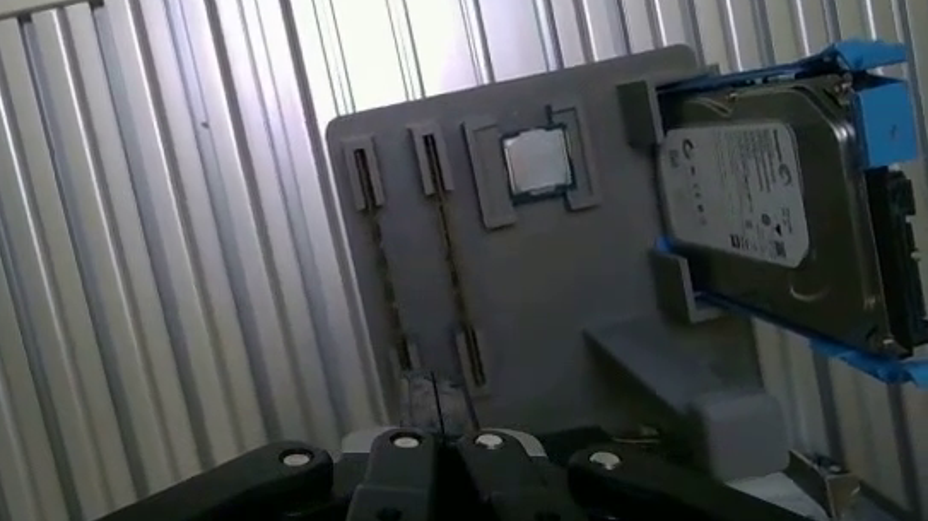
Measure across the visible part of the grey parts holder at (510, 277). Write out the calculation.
Physical size ≈ 16.6 cm
Edge pixels: (372, 336), (680, 265)
Size in pixels = √((680 − 372)² + (336 − 265)²) = 316 px
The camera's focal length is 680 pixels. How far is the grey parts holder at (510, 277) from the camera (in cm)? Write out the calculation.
Depth = focal length × physical size / size in pixels = 680 × 16.6 / 316 = 35.7 cm
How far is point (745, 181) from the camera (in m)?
0.285
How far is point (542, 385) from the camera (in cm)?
37.5
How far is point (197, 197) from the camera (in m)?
0.370
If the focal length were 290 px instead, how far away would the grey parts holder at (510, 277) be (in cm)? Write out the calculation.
Depth = focal length × physical size / size in pixels = 290 × 16.6 / 316 = 15.2 cm
